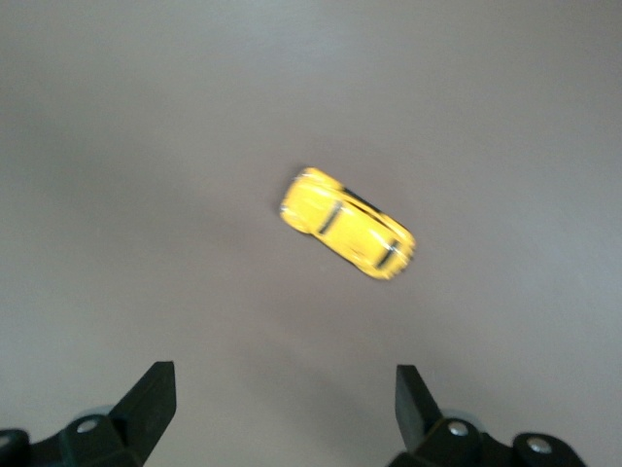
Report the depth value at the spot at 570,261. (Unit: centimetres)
28.9cm.
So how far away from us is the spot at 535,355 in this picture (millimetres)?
304mm.
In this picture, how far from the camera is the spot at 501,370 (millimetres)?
308mm.
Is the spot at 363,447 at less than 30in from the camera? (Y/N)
Y.
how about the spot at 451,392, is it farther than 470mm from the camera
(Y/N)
N.
